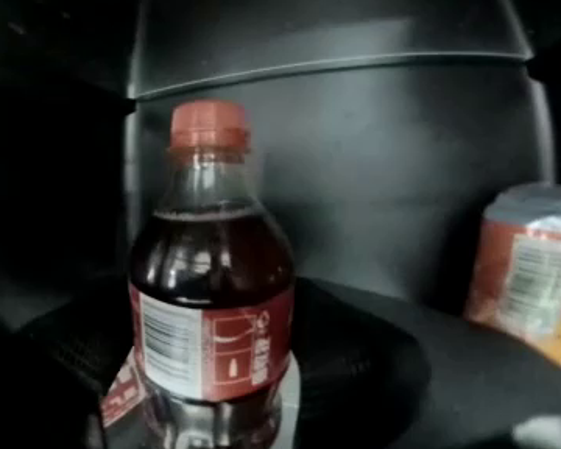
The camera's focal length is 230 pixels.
* **lens-to-soda bottle at x=211, y=239 distance:** 71 mm
* **the dark fridge at x=345, y=133 z-depth:** 127 mm
* **the spot at pixel x=242, y=251 observed depth:** 74 mm
* **the spot at pixel x=137, y=296 distance to camera:** 70 mm
* **depth of the spot at pixel x=251, y=243:** 77 mm
* **camera-nearest of the spot at pixel x=220, y=172 and the spot at pixel x=387, y=95:** The spot at pixel x=220, y=172
* **depth reading for the spot at pixel x=363, y=125:** 124 mm
